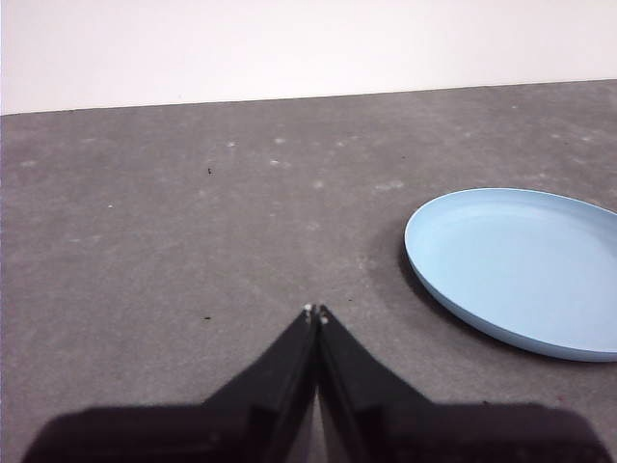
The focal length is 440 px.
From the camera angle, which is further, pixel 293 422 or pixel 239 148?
pixel 239 148

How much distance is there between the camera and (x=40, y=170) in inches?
19.91

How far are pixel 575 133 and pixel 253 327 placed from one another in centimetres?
55.6

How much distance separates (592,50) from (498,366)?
82.1cm

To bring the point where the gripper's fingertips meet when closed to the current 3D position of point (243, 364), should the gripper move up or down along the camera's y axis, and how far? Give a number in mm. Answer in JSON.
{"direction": "down", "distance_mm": 54}

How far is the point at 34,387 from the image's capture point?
253mm

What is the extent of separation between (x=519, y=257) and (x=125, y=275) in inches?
12.36

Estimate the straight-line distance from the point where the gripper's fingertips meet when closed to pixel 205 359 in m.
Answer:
0.164

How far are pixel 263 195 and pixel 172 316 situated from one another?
0.620 ft

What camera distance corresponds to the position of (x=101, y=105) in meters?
0.706

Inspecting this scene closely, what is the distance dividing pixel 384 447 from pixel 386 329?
24.8 cm

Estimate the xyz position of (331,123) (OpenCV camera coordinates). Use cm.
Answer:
(2.2, -16.1, 64.9)

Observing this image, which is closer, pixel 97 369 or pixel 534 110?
pixel 97 369

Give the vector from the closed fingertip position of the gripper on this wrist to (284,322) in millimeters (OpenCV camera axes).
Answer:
(-21, 35, 167)

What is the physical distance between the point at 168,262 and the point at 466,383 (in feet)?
0.781

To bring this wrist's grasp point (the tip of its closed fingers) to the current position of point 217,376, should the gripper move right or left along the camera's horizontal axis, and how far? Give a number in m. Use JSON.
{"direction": "left", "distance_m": 0.059}

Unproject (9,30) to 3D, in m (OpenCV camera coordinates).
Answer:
(-0.442, -0.292, 0.628)

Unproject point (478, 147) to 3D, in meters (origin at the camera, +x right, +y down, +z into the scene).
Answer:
(0.212, -0.112, 0.574)

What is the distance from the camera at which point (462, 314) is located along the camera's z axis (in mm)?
283

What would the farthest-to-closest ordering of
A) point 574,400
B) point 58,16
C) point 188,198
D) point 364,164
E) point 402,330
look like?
point 58,16 > point 364,164 > point 188,198 > point 402,330 > point 574,400

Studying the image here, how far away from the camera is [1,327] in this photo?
293 mm

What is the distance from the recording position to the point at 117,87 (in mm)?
697

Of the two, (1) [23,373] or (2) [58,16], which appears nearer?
(1) [23,373]

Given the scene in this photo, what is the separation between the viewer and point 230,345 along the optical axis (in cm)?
28.2

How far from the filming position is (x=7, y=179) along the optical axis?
483mm

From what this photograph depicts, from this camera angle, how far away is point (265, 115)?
0.682m

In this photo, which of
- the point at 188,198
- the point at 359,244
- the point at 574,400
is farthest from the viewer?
the point at 188,198
